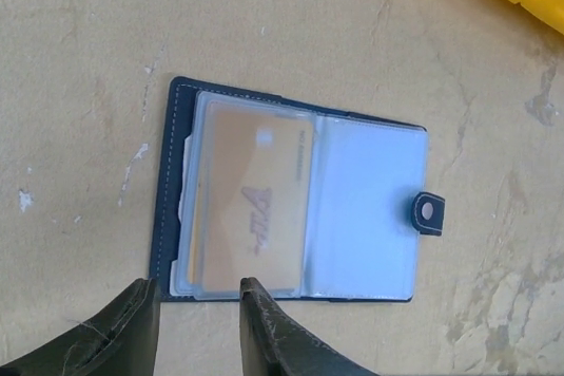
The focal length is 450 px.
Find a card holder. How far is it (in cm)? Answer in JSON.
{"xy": [291, 176], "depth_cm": 22.7}
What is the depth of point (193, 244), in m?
0.212
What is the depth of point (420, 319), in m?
0.286
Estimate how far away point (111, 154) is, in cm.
20.1
